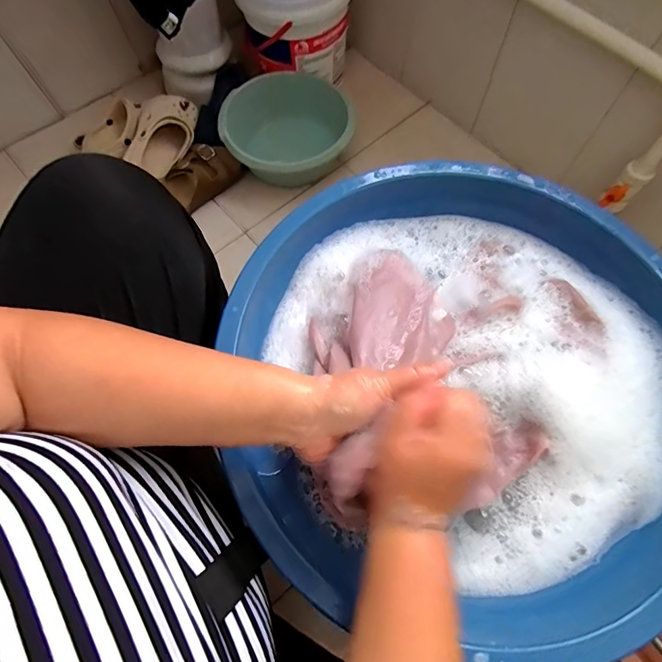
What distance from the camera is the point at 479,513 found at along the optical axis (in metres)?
0.410

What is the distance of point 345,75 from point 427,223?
2.546ft

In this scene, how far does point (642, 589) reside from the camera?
1.118ft

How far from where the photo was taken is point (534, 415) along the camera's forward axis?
431mm

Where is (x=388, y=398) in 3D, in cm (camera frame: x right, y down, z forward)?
(4.1, 4.8, 29.1)

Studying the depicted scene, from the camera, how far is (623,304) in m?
0.470

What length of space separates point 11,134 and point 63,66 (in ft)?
0.718

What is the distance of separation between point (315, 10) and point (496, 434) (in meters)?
0.931

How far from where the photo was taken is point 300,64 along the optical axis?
974mm

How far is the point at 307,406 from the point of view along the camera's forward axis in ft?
0.955

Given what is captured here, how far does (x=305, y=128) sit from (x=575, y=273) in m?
0.792

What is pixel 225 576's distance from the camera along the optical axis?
0.942ft

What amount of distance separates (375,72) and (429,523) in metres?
1.131

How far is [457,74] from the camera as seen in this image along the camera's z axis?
1115 millimetres

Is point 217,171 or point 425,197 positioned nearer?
point 425,197

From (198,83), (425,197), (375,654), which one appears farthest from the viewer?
(198,83)

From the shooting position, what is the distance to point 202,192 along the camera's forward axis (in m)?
0.934

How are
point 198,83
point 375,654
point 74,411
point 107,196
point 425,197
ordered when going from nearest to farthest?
point 375,654, point 74,411, point 107,196, point 425,197, point 198,83

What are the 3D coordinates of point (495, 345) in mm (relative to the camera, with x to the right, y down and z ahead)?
(184, 16, 459)

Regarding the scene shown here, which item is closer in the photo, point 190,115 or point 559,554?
point 559,554

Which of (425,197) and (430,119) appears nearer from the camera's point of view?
(425,197)

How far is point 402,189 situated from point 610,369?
0.301m

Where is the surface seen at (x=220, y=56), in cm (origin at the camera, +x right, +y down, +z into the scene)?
(-27.0, -67.0, 100.1)
